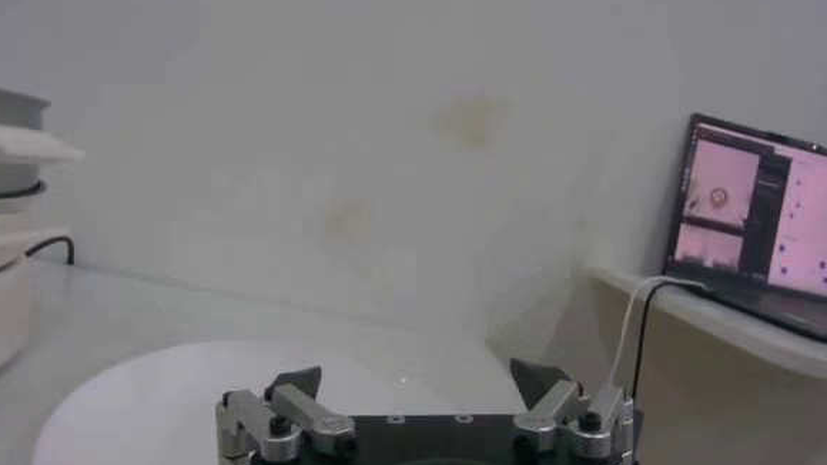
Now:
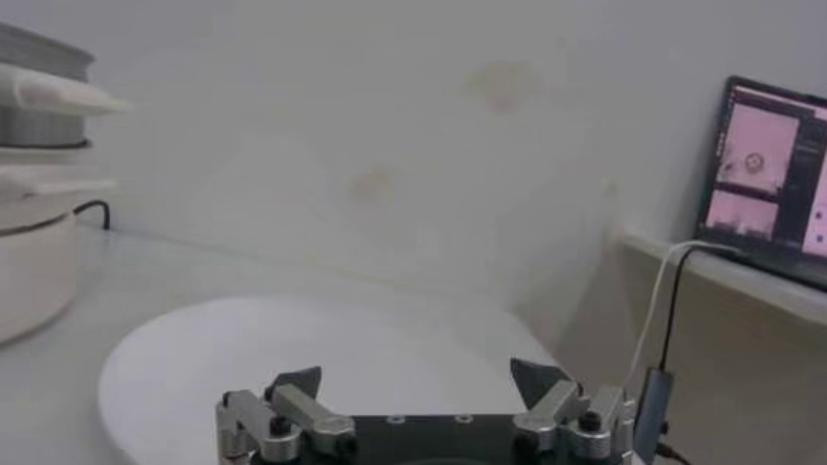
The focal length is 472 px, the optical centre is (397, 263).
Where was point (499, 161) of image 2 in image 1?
[470, 196]
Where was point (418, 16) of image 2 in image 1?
[388, 54]
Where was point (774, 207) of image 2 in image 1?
[739, 240]
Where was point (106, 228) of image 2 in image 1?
[70, 264]
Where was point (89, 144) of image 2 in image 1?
[42, 188]
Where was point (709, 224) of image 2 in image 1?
[677, 257]
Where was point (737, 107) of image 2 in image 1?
[701, 143]
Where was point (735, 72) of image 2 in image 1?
[697, 109]
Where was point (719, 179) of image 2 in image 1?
[685, 213]
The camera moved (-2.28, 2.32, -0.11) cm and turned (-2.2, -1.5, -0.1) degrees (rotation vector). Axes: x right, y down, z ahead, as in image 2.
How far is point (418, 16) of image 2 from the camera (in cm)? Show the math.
In image 1: (388, 54)
Lens distortion: small
Corrected for the turn = (388, 54) rotated by (2.2, 1.5, 0.1) degrees = (401, 32)
Disparity in x = 401 − 418 = -17 px
Pixels from centre = 401 − 397 = 4 px
Depth = (focal length × move right − pixels from centre × move ahead) ÷ disparity = (472 × (-2.28) − 4 × (-0.11)) ÷ (-17) = (-1076.16 − (-0.44)) ÷ (-17) = -1075.72 ÷ (-17) = 63.3 cm
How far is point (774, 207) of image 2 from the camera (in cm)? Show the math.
In image 1: (739, 240)
Lens distortion: small
Corrected for the turn = (739, 240) rotated by (2.2, 1.5, 0.1) degrees = (759, 222)
Disparity in x = 759 − 774 = -15 px
Pixels from centre = 759 − 397 = 362 px
Depth = (focal length × move right − pixels from centre × move ahead) ÷ disparity = (472 × (-2.28) − 362 × (-0.11)) ÷ (-15) = (-1076.16 − (-39.82)) ÷ (-15) = -1036.34 ÷ (-15) = 69.1 cm
